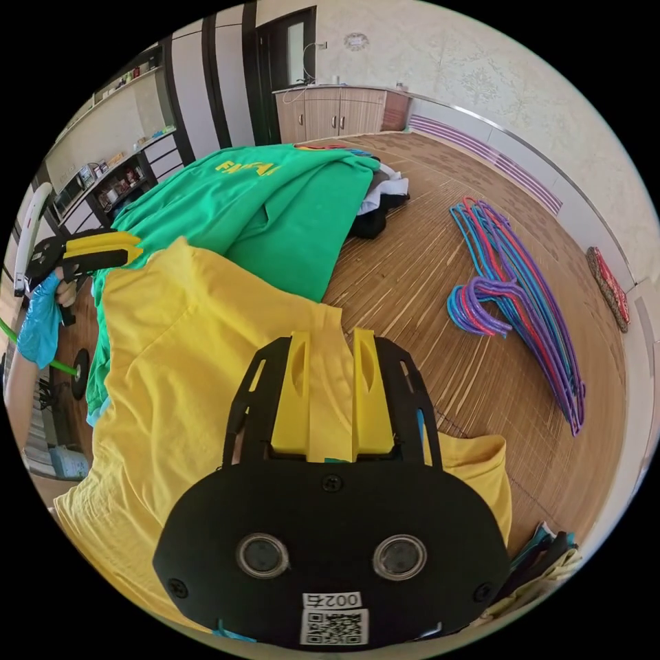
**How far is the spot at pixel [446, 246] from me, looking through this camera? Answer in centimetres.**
Its depth is about 28.5 cm.

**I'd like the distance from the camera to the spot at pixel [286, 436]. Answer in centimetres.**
About 6.1 cm.

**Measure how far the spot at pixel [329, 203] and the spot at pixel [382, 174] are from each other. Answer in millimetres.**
About 174 mm, straight-line.

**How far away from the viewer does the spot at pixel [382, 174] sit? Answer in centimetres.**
The depth is 28.3 cm.

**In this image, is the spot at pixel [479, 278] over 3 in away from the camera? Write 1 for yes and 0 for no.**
1

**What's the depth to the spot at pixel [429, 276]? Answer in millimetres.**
It's 250 mm away.

